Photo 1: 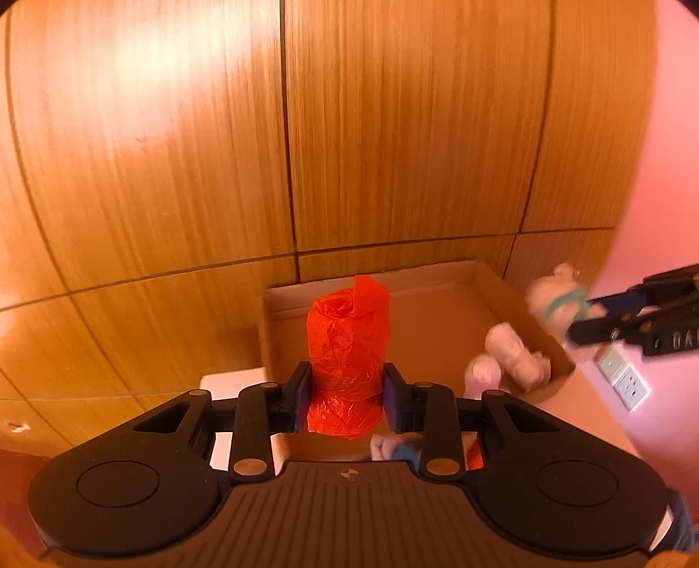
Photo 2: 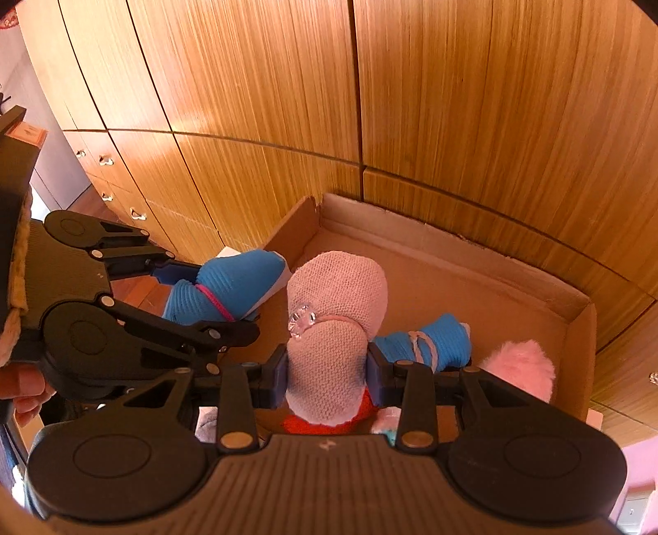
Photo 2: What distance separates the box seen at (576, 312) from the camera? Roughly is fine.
21cm
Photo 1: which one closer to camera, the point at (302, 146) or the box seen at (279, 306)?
the point at (302, 146)
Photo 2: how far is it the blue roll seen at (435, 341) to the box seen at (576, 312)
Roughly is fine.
16cm
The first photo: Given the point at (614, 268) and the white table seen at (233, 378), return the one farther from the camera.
the point at (614, 268)
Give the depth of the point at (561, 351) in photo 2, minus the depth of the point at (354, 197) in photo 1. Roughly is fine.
-16cm
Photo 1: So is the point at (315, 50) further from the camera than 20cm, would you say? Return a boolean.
true
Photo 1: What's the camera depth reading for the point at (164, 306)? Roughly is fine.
38cm
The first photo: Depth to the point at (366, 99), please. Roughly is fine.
30cm
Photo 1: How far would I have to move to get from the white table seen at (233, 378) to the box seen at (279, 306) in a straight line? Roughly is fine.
11cm
